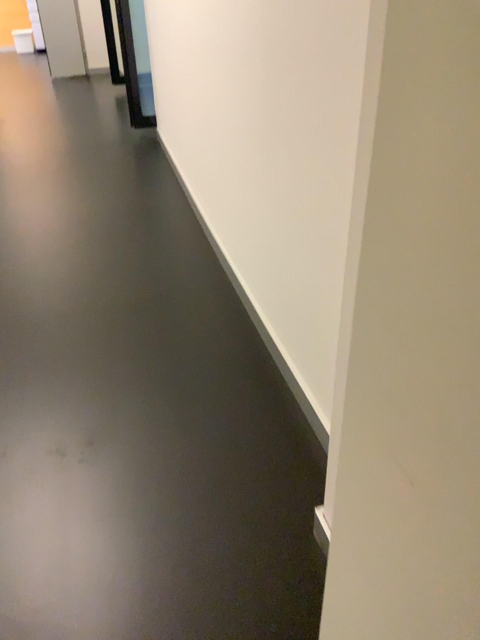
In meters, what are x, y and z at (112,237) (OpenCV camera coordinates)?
(-0.64, -0.38, 2.68)

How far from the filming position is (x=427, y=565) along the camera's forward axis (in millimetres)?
513

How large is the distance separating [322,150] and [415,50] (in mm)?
786

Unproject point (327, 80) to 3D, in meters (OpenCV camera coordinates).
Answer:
(0.18, -0.47, 1.08)

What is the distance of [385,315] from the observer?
517mm

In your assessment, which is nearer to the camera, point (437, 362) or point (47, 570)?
point (437, 362)

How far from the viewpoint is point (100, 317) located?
6.80 feet

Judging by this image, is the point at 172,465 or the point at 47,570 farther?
the point at 172,465

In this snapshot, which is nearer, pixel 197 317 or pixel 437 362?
pixel 437 362

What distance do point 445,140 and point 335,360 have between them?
832 millimetres

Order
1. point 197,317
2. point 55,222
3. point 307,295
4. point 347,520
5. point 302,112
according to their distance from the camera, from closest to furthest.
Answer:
point 347,520 < point 302,112 < point 307,295 < point 197,317 < point 55,222

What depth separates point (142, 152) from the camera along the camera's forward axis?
12.9ft

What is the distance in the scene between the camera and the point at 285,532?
1.25 m

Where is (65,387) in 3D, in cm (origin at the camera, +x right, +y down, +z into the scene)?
(-56, 24, 173)

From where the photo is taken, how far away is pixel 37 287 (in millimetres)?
2289

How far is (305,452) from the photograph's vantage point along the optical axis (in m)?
1.46

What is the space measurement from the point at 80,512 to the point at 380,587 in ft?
2.97

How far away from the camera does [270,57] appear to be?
1404 mm

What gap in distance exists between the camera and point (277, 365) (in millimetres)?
1770

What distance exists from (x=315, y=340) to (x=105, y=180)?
2441mm

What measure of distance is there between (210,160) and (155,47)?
4.87 ft

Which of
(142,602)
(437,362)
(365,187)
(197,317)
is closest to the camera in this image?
(437,362)

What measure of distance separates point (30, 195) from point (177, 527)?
259 cm
